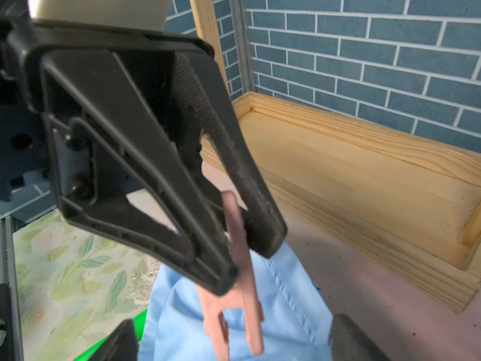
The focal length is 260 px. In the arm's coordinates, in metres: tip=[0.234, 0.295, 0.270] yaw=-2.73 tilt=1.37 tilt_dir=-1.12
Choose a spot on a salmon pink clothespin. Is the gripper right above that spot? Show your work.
Salmon pink clothespin: pixel (240, 300)
Where the gripper would land: (229, 328)
Offset right in the image ≈ 0.006 m
Offset up in the image ≈ 0.005 m
Image right, in the arm's axes = (cos(yaw), sin(yaw)) = (cos(-2.73), sin(-2.73)) = (-0.916, -0.400)
Image up, in the arm's axes = (-sin(yaw), cos(yaw)) = (0.400, -0.916)
Move = offset right × image right + offset up × image up = 0.006 × (-0.916, -0.400) + 0.005 × (0.400, -0.916) = (-0.003, -0.007) m
Target = tip + move = (0.234, 0.295) + (-0.003, -0.007) = (0.231, 0.288) m
Length of the move = √((-0.003)² + (-0.007)²) = 0.008 m
Lined up (within 0.02 m)? 0.008 < 0.02, so yes
